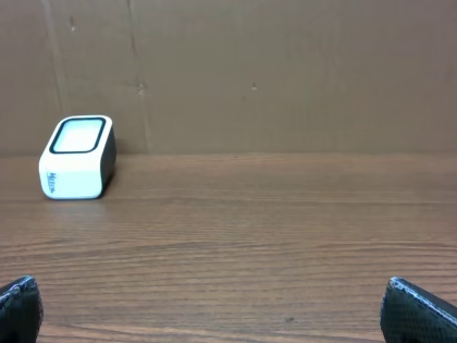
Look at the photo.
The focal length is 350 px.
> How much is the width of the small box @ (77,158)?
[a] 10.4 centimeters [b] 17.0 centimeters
a
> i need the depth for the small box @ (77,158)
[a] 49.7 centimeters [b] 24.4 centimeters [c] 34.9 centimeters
a
